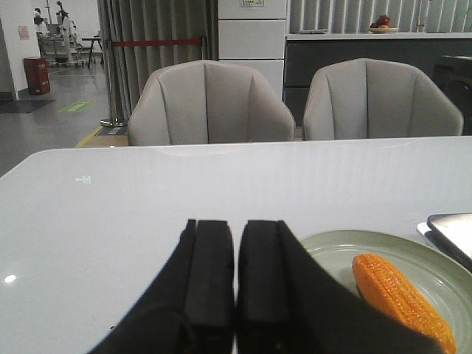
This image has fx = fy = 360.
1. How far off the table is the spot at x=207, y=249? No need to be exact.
It's 212 millimetres up.
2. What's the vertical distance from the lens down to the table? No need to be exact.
It's 267 millimetres up.
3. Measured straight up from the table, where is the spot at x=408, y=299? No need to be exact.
Its height is 45 millimetres.
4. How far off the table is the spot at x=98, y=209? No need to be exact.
Its height is 0 millimetres.
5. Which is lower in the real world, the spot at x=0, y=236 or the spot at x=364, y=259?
The spot at x=0, y=236 is lower.
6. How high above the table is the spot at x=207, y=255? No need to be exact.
Its height is 212 millimetres.
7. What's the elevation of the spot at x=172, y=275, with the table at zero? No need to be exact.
Its height is 213 millimetres.
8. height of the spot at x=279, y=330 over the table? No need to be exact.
It's 207 millimetres up.
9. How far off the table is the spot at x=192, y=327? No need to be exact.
It's 212 millimetres up.
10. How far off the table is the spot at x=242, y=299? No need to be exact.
It's 209 millimetres up.
